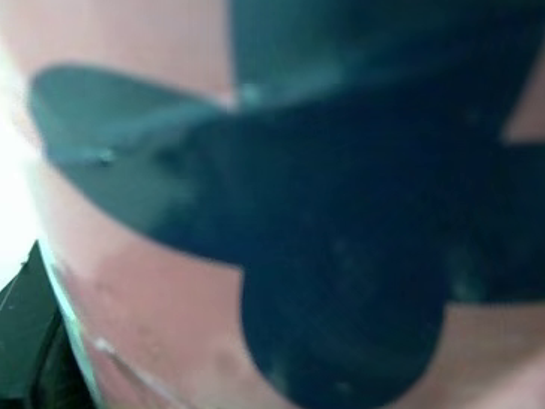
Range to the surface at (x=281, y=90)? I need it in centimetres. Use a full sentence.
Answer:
The camera sees the surface at (x=281, y=90) at a depth of 4.5 cm.
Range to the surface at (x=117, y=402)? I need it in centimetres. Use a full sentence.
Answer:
The camera sees the surface at (x=117, y=402) at a depth of 6.8 cm.
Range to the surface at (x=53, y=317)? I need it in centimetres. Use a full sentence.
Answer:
The camera sees the surface at (x=53, y=317) at a depth of 6.8 cm.
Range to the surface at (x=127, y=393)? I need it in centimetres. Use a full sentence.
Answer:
The camera sees the surface at (x=127, y=393) at a depth of 6.5 cm.
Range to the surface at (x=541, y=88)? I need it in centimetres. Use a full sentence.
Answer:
The camera sees the surface at (x=541, y=88) at a depth of 4.4 cm.
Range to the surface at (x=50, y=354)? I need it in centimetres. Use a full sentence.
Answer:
The camera sees the surface at (x=50, y=354) at a depth of 6.5 cm.
